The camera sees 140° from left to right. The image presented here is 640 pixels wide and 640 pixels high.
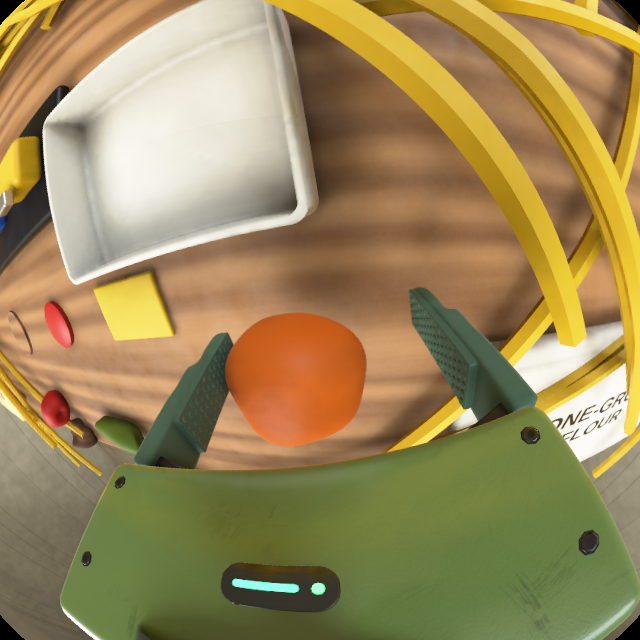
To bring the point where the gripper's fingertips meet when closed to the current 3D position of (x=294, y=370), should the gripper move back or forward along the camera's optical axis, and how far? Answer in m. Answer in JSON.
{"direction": "back", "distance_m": 0.051}

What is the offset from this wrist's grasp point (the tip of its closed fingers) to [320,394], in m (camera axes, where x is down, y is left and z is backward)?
(0.025, -0.001, 0.046)

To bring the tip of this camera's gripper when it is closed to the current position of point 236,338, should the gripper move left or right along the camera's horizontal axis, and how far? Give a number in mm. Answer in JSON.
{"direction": "left", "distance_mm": 68}

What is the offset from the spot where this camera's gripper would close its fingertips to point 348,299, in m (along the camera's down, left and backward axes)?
(-0.019, -0.020, -0.035)

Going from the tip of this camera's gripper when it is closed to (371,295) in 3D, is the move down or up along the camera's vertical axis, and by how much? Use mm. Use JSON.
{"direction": "up", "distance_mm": 22}

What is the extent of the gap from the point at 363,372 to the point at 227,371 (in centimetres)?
6.2

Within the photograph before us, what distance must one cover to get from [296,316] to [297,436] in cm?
5.3

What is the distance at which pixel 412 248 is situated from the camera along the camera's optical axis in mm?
160

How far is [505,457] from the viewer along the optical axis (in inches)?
1.31

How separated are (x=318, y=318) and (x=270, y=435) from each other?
0.190 feet

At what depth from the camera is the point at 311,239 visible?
0.164 m

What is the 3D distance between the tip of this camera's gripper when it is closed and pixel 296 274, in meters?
0.049

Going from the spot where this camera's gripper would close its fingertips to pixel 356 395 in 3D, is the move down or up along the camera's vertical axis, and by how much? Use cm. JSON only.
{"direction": "down", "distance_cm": 3.0}

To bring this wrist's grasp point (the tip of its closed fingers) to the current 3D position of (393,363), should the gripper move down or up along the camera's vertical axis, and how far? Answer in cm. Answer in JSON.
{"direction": "down", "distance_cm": 3.0}

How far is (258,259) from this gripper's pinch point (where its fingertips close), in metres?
0.068

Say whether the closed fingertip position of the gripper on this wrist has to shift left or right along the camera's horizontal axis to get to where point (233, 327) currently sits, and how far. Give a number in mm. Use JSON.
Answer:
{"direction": "left", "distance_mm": 69}

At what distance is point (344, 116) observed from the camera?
0.125 meters

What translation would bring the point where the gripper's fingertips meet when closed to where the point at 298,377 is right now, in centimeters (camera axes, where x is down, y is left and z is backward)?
(1.7, 0.8, 5.0)

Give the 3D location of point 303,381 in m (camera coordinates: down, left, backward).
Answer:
(0.023, 0.006, -0.096)

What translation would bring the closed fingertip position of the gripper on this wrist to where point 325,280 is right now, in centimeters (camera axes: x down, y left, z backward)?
(-3.1, -0.4, -3.0)
